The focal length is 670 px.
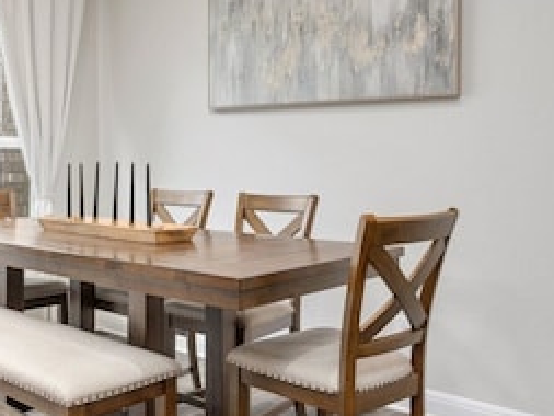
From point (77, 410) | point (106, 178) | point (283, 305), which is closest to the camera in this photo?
point (77, 410)

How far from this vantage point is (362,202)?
10.5ft

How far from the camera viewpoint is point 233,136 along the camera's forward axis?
365 cm

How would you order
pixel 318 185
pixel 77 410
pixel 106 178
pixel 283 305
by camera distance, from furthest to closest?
pixel 106 178
pixel 318 185
pixel 283 305
pixel 77 410

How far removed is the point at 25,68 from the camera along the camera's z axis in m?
3.71

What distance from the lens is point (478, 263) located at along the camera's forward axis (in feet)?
9.65

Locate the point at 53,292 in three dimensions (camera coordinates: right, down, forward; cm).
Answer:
(-99, 37, 289)

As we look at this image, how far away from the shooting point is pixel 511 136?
283 centimetres

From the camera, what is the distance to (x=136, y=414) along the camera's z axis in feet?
6.68

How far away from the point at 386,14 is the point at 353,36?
18 cm

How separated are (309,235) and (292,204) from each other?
0.15m

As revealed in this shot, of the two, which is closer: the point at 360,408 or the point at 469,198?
the point at 360,408

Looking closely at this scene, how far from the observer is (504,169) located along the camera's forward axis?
2855 mm

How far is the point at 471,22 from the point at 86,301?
193 centimetres

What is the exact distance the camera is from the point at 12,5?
143 inches

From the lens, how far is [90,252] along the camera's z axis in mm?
1937

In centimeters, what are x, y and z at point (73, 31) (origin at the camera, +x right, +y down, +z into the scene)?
(-126, -109, 398)

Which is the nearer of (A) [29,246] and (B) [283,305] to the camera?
(A) [29,246]

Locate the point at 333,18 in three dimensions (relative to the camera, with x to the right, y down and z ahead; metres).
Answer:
(0.26, -0.90, 3.20)

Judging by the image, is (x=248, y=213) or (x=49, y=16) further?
(x=49, y=16)

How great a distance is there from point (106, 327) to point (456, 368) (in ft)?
6.10

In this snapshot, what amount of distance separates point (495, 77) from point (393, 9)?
1.76 ft

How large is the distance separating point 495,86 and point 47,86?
246 cm
